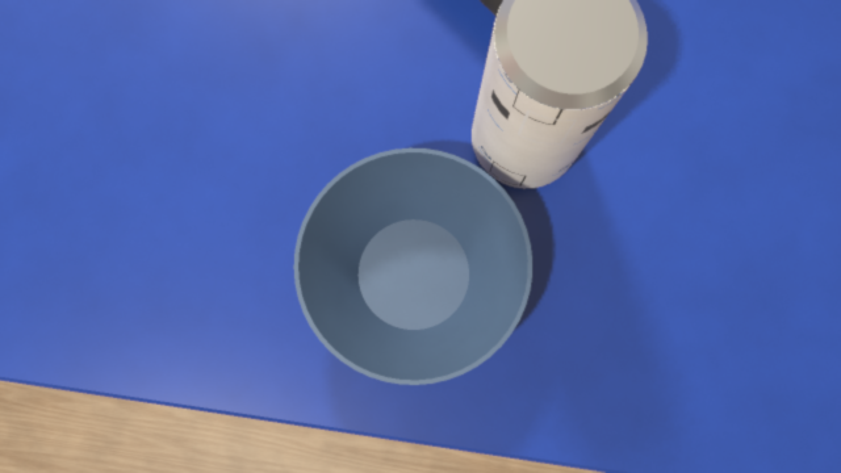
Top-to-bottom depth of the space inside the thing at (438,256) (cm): 3.9
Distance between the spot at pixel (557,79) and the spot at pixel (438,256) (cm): 14.1
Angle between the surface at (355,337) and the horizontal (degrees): 59
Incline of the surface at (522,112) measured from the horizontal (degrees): 90
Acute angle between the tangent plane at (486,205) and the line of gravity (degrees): 30
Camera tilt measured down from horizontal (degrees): 81
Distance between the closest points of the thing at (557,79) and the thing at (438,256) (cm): 1.0
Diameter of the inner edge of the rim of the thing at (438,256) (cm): 9.9
